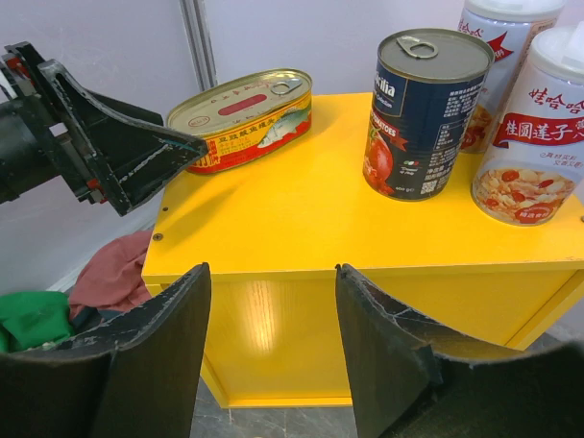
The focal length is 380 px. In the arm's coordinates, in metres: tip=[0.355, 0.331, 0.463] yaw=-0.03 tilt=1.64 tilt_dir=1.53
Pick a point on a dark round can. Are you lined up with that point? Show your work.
Dark round can: at (431, 69)
Where the gripper would land if lowered vertically: (281, 375)
Offset right in the image ≈ 0.103 m
Offset up in the image ≈ 0.147 m
Image right, in the arm's axes = (cos(yaw), sin(yaw)) = (cos(-0.03), sin(-0.03)) = (1.000, -0.030)
Image up, in the arm's axes = (-sin(yaw), cos(yaw)) = (0.030, 1.000)
Move = offset right × image right + offset up × image up = 0.103 × (1.000, -0.030) + 0.147 × (0.030, 1.000) = (0.107, 0.144) m
New position = tip + move = (0.355, 0.331) + (0.107, 0.144) = (0.462, 0.475) m
Length of the move = √(0.107² + 0.144²) = 0.179 m
Lined up (within 0.02 m)? 0.179 ≥ 0.02, so no
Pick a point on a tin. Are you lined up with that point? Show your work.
Tin: at (245, 117)
Where the gripper would land if lowered vertically: (281, 375)
Offset right in the image ≈ -0.027 m
Offset up in the image ≈ 0.213 m
Image right, in the arm's axes = (cos(yaw), sin(yaw)) = (cos(-0.03), sin(-0.03)) = (1.000, -0.030)
Image up, in the arm's axes = (-sin(yaw), cos(yaw)) = (0.030, 1.000)
Move = offset right × image right + offset up × image up = -0.027 × (1.000, -0.030) + 0.213 × (0.030, 1.000) = (-0.021, 0.214) m
New position = tip + move = (0.355, 0.331) + (-0.021, 0.214) = (0.334, 0.545) m
Length of the move = √((-0.021)² + 0.214²) = 0.215 m
Lined up (within 0.02 m)? 0.215 ≥ 0.02, so no
